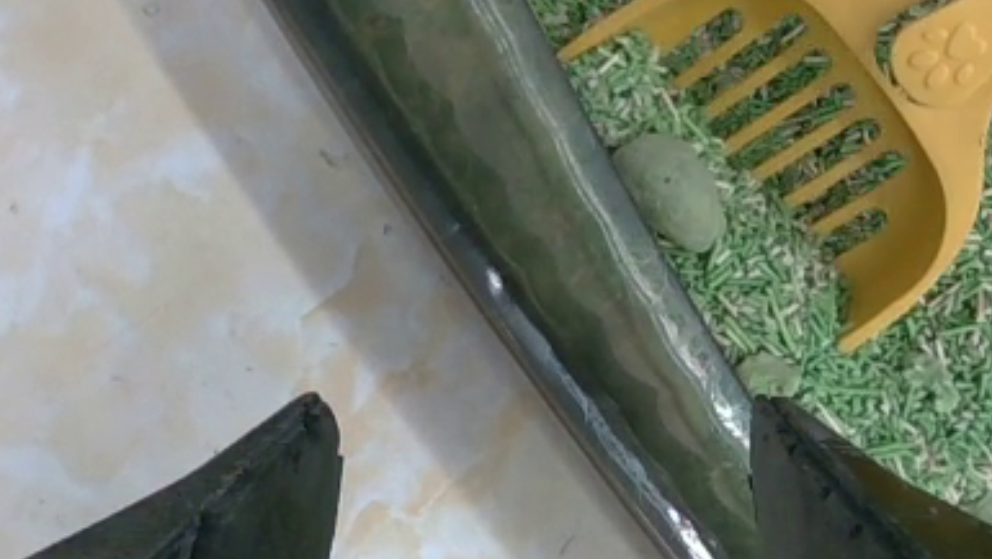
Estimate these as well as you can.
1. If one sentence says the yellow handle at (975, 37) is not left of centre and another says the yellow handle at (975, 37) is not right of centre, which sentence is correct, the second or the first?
the first
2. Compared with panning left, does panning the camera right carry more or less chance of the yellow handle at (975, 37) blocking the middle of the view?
more
